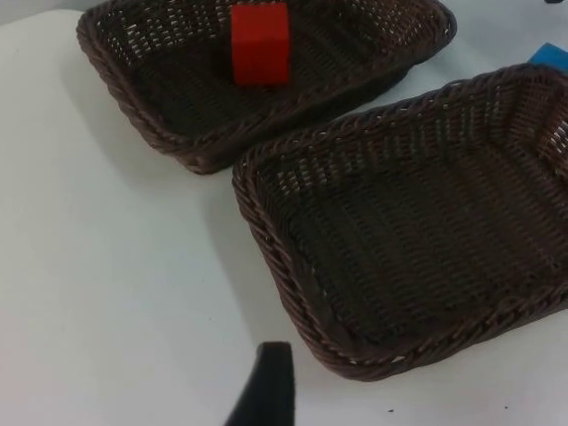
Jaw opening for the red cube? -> ~2 inches.
